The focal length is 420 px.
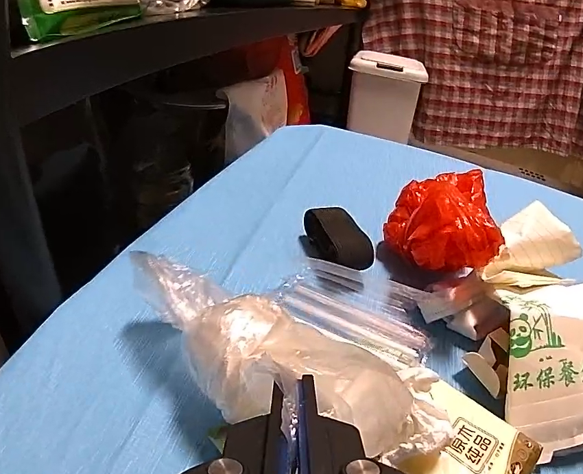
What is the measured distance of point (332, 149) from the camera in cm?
48.8

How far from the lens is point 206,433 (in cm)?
18.0

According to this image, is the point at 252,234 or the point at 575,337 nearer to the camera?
the point at 575,337

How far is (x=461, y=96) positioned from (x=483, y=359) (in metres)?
1.086

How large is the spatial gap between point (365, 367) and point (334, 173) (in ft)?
1.025

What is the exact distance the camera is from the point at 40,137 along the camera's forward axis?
37.3 cm

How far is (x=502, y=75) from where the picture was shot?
1.038m

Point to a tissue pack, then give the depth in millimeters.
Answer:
[473,452], 148 millimeters

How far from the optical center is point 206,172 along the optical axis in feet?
2.077

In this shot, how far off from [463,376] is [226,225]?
8.15 inches

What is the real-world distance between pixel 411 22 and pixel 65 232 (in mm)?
1053

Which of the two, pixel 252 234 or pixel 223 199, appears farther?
pixel 223 199

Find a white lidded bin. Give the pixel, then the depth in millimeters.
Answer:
(384, 95), 988 millimeters

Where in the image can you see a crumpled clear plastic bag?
[254, 342]

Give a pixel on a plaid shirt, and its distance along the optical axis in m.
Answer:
[501,40], 0.992 m

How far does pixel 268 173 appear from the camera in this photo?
0.419 meters

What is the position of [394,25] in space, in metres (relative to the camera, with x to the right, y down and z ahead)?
(0.288, -0.611, 1.078)

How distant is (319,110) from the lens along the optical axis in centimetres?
120.5

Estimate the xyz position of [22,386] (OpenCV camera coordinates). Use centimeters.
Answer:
(-14.6, 7.7, 18.4)

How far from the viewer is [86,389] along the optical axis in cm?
19.0
